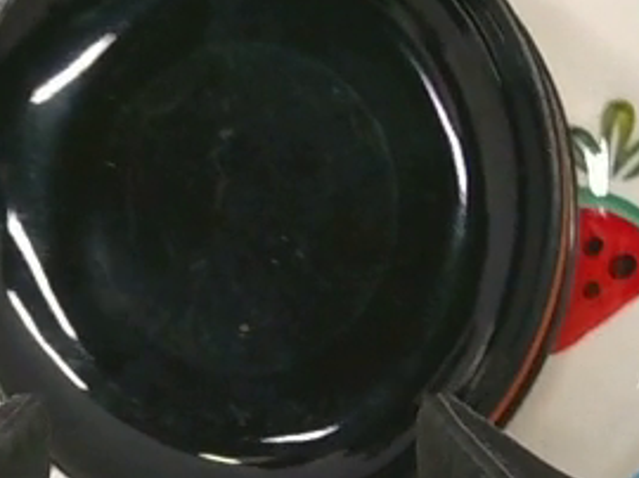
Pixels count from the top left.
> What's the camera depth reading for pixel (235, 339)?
Pixel (235, 339) sits about 21.9 centimeters away.
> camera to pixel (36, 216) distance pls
22.9 centimeters.
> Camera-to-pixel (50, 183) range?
Maybe 23.0 centimeters.
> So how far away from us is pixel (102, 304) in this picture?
Approximately 23.0 centimeters.
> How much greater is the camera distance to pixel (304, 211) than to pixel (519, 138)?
About 3.1 centimeters.
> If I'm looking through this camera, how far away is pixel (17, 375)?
It's about 22.3 centimeters away.
